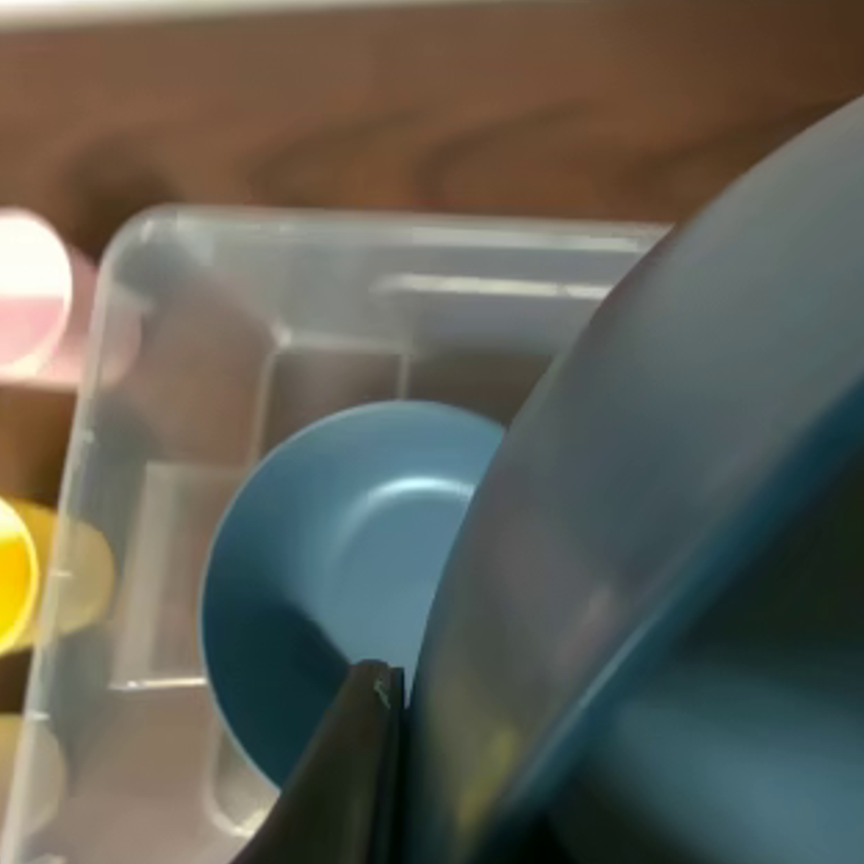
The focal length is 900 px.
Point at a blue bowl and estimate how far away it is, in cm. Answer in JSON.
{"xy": [336, 535], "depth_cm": 41.2}
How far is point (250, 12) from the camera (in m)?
0.507
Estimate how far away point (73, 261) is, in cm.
40.7
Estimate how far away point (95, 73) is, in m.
0.528
